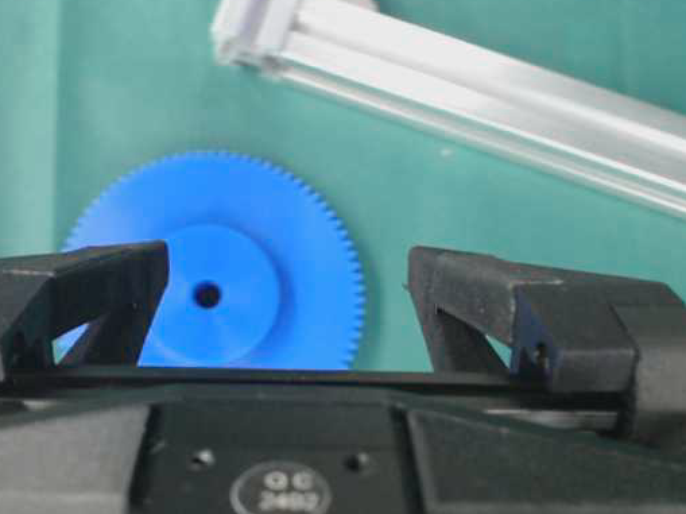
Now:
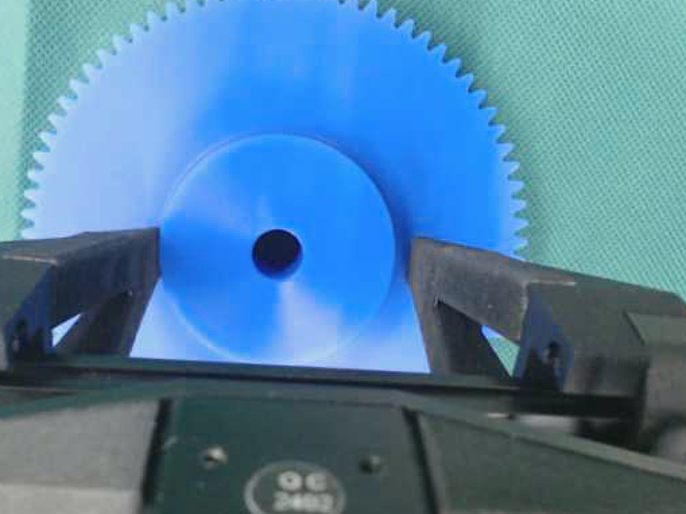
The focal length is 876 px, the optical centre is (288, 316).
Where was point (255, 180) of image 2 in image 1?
[189, 251]
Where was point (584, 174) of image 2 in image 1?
[394, 250]
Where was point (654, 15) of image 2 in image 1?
[415, 158]
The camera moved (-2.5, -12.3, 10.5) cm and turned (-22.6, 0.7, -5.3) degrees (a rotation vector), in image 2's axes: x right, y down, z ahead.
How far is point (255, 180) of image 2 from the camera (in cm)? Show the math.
In image 1: (189, 251)
Lens distortion: small
Without the rotation = (189, 251) rotated by (22.6, -0.7, 5.3) degrees = (190, -138)
Disparity in y = -138 − 180 = -318 px
Pixels from centre = -138 − 316 = -454 px
Depth = (focal length × move down − pixels from centre × move ahead) ÷ disparity = (876 × (-12.3) − (-454) × 10.5) ÷ (-318) = (-10774.8 − (-4767)) ÷ (-318) = -6007.8 ÷ (-318) = 18.9 cm
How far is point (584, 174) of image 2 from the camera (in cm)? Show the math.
In image 1: (394, 250)
Lens distortion: small
Without the rotation = (394, 250) rotated by (22.6, -0.7, 5.3) degrees = (418, -116)
Disparity in y = -116 − 174 = -290 px
Pixels from centre = -116 − 316 = -432 px
Depth = (focal length × move down − pixels from centre × move ahead) ÷ disparity = (876 × (-12.3) − (-432) × 10.5) ÷ (-290) = (-10774.8 − (-4536)) ÷ (-290) = -6238.8 ÷ (-290) = 21.5 cm
